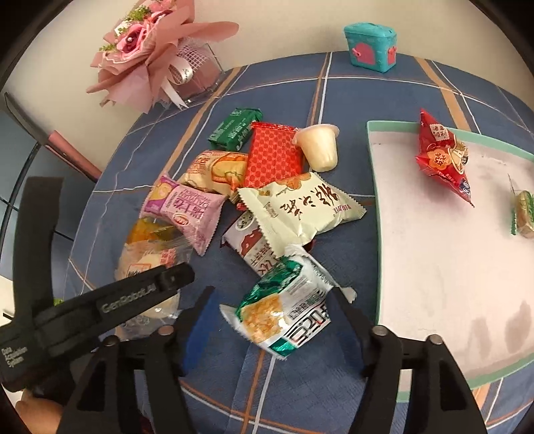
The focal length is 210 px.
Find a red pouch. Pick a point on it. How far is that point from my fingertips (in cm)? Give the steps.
Where the fingertips would meet: pixel (271, 291), depth ≈ 12.9 cm
Red pouch: pixel (275, 159), depth ≈ 19.1 cm
Ahead = object depth − fingertip depth = 19.1 − 12.9 = 6.2 cm
Right of the fingertips ≈ 0.4 cm
Down from the fingertips ≈ -11.0 cm
Total distance = √(ahead² + right² + down²) = √(6.2² + 0.4² + (-11.0)²) = 12.6 cm
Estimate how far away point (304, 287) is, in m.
0.109
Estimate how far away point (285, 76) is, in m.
0.288
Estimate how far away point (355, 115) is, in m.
0.203
